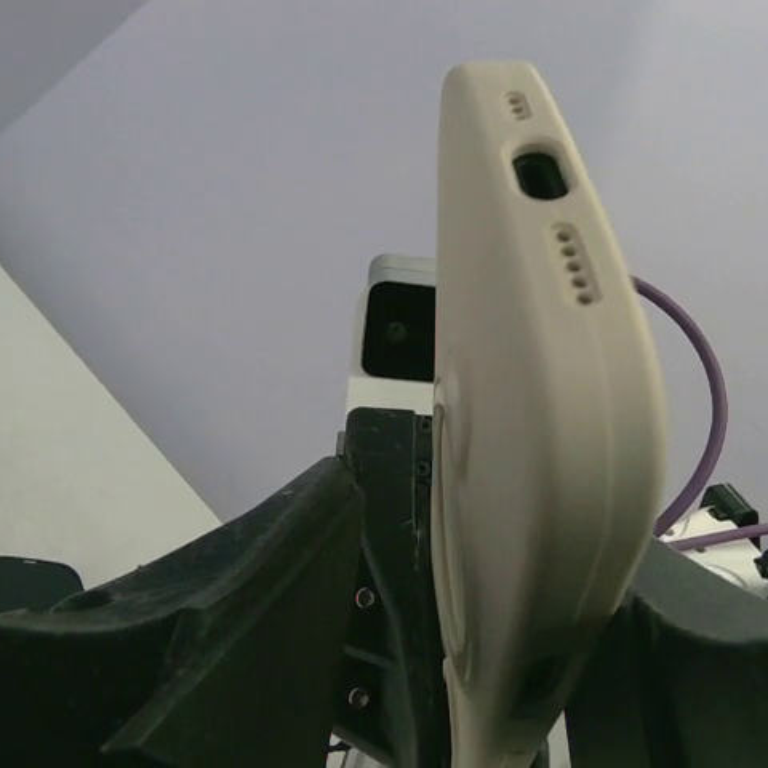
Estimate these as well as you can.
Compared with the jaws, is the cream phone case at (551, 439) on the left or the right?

right

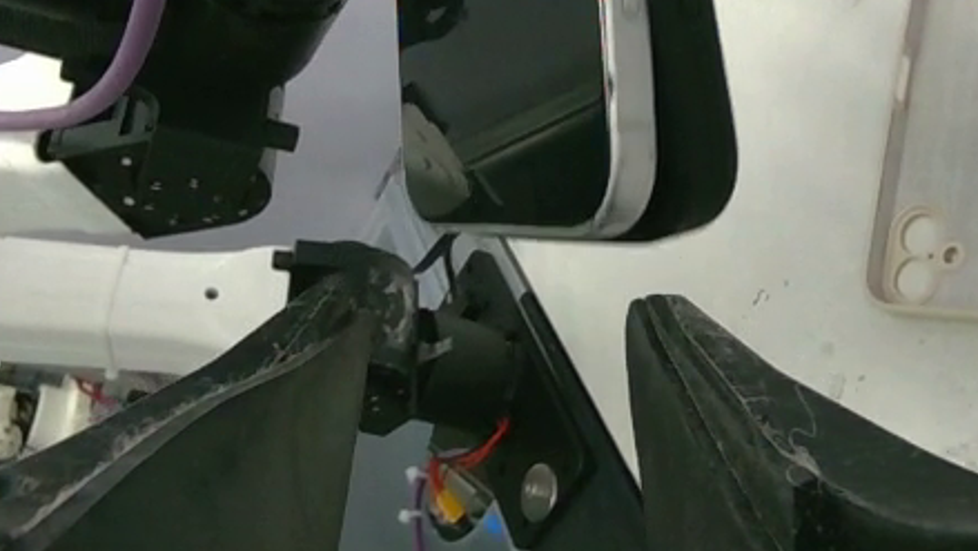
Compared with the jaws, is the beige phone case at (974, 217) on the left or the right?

right

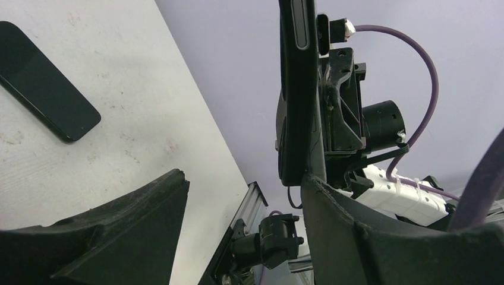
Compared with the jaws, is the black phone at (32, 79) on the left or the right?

left

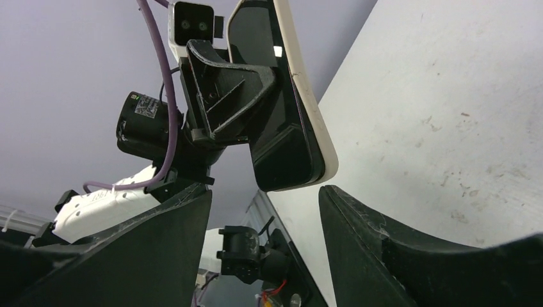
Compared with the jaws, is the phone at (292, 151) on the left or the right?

right

